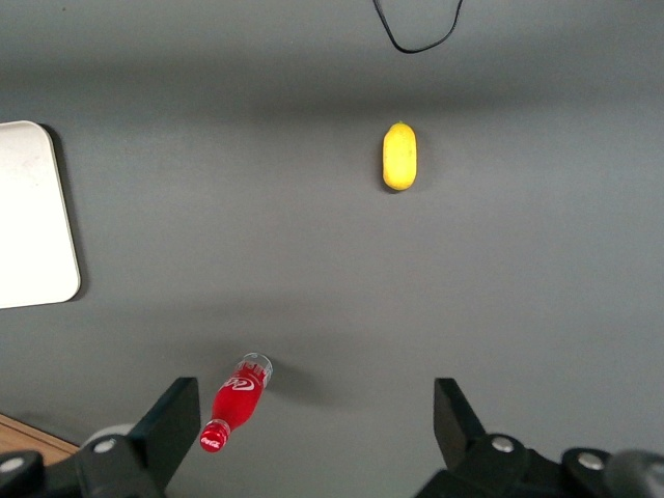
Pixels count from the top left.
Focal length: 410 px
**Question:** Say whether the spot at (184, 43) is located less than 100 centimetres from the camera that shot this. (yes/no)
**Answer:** Yes

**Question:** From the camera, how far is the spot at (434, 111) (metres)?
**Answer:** 0.552

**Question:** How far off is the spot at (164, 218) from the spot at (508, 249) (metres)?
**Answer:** 0.485

